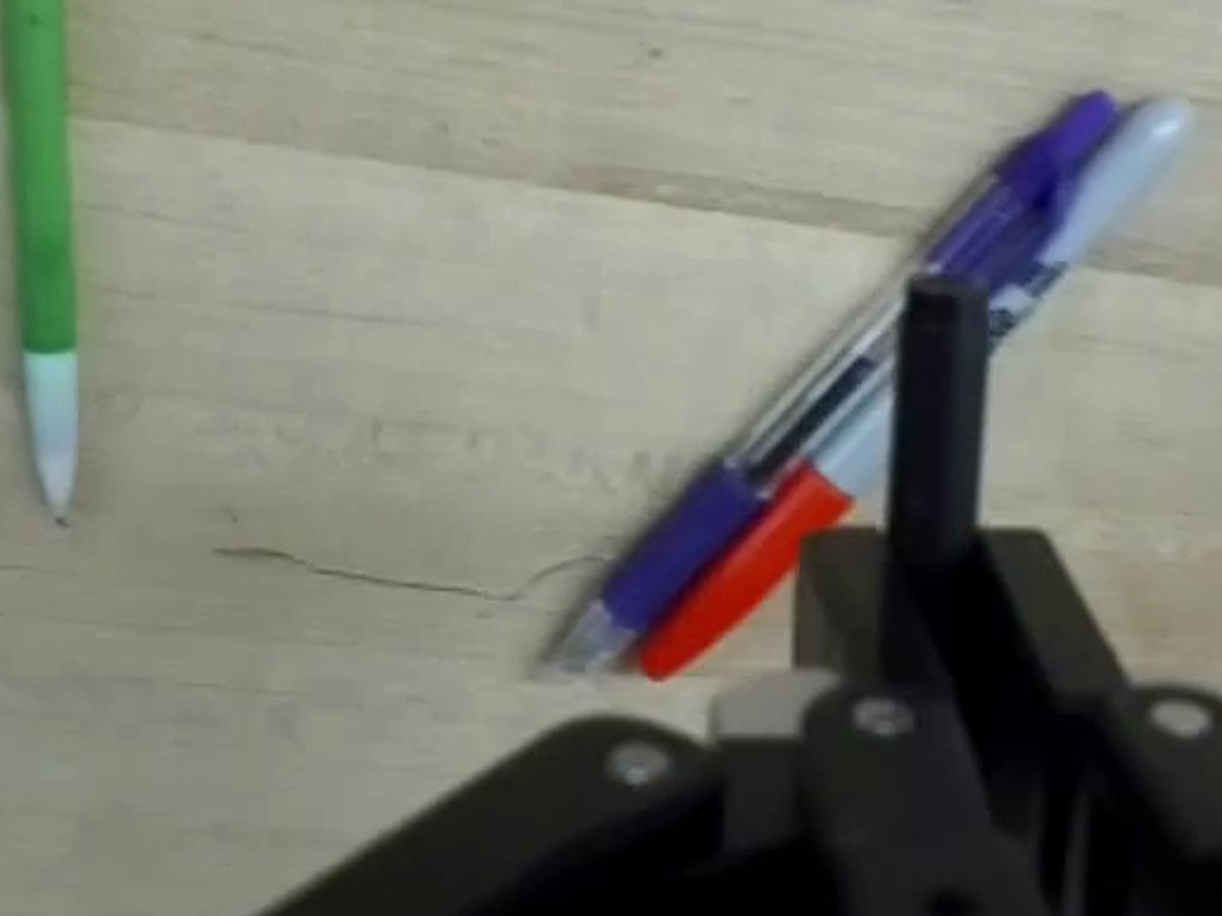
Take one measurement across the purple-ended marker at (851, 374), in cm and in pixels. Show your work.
Physical size: about 13.9 cm
Opposite edges: (569, 672), (1111, 102)
Size in pixels = sqrt((1111 - 569)^2 + (672 - 102)^2) = 787 px
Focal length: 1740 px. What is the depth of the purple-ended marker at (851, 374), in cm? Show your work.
Distance = focal length * physical size / size in pixels = 1740 * 13.9 / 787 = 30.7 cm
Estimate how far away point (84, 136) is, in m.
0.272
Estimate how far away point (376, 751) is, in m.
0.331
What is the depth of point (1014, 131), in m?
0.293
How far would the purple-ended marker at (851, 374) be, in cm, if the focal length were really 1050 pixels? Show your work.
Distance = focal length * physical size / size in pixels = 1050 * 13.9 / 787 = 18.5 cm
